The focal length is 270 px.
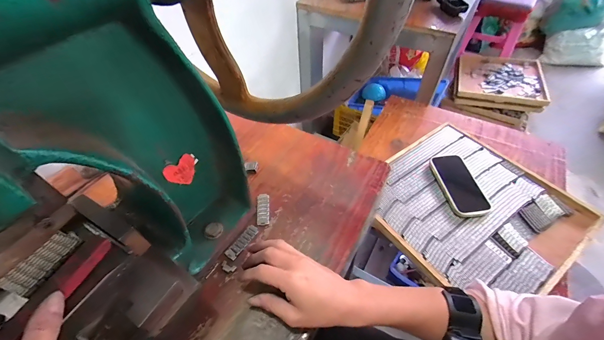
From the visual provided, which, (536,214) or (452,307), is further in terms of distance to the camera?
(536,214)

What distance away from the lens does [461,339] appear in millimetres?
288

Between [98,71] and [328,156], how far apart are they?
339mm

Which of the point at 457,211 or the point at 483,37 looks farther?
the point at 483,37

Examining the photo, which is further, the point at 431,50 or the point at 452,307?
the point at 431,50

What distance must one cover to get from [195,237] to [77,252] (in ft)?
0.44

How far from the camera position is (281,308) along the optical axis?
299 mm

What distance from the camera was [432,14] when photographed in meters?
0.81

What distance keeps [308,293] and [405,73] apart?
4.594 ft

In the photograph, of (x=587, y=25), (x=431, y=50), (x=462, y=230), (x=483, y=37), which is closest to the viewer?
(x=462, y=230)

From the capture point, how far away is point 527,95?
53.84 inches

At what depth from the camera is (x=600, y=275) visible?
1037 millimetres

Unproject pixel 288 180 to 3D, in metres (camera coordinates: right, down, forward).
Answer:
(-0.022, 0.017, 0.450)

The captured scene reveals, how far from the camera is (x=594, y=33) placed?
1.63 m

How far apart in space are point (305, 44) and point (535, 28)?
198.3 cm

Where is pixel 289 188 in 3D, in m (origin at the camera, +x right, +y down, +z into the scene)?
(-0.019, 0.030, 0.440)

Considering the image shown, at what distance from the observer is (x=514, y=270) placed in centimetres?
53.1

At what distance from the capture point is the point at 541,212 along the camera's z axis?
0.62 metres

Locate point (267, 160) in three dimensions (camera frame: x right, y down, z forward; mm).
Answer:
(-60, -16, 476)

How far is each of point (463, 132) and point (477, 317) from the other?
0.61 m

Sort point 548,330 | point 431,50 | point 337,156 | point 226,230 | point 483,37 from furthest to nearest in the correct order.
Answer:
point 483,37 > point 431,50 > point 337,156 > point 226,230 > point 548,330

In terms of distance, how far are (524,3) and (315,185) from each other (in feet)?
5.95

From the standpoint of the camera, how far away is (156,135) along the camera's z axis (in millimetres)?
291
